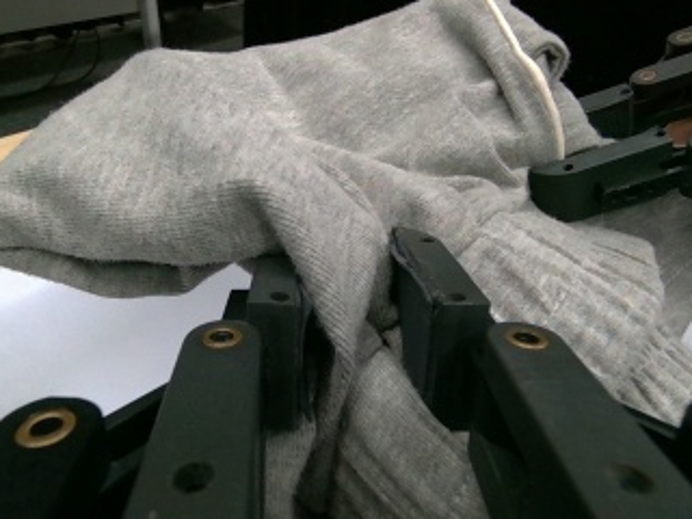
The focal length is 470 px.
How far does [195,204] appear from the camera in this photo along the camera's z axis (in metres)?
0.091

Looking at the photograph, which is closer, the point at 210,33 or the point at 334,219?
the point at 334,219

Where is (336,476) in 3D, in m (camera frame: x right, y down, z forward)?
(-0.002, 0.043, 0.092)

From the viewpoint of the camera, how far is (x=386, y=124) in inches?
5.77

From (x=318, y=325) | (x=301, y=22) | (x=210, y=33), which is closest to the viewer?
(x=318, y=325)

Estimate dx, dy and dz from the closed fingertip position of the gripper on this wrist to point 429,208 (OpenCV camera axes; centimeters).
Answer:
(2.0, -2.1, 1.0)

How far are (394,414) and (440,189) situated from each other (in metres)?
0.066

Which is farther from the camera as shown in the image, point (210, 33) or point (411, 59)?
point (210, 33)

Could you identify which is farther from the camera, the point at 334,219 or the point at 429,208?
the point at 429,208

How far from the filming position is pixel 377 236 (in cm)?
10.8

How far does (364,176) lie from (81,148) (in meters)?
0.066

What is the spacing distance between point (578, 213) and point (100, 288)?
0.146 metres

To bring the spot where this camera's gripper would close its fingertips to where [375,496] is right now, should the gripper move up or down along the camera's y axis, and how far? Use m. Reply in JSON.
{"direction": "down", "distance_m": 0.037}

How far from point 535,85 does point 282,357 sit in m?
0.125

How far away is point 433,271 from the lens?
9.1 cm

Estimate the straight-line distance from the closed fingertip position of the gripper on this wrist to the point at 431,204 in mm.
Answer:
32

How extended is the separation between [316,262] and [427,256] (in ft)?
0.076

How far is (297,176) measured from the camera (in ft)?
0.313

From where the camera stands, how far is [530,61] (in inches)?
6.03

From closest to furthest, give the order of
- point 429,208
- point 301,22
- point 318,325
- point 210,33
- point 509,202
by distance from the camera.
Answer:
point 318,325, point 429,208, point 509,202, point 301,22, point 210,33

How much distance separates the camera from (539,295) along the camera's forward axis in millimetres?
108

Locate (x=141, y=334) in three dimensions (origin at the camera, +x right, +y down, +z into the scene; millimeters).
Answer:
(-110, 40, 244)

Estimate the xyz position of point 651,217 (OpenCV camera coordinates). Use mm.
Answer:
(103, -14, 165)

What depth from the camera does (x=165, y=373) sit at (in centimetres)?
23.1

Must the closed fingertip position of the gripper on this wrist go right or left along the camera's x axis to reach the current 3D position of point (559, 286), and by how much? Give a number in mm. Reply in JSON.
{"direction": "right", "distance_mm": 47}

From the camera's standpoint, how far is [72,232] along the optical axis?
0.307 ft

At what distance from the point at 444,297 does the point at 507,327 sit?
0.011m
